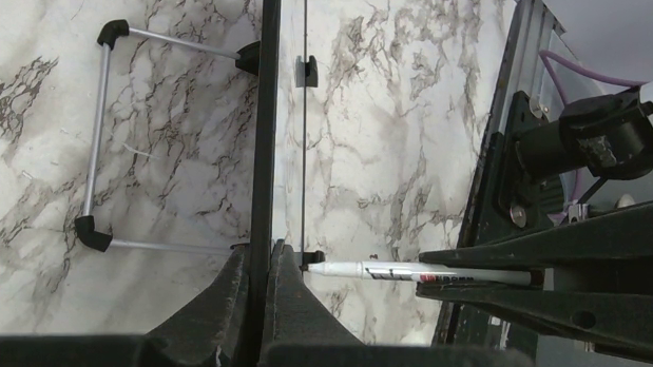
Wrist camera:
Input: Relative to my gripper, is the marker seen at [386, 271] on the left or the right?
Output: Right
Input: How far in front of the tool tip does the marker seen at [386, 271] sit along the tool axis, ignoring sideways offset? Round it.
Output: 5 cm
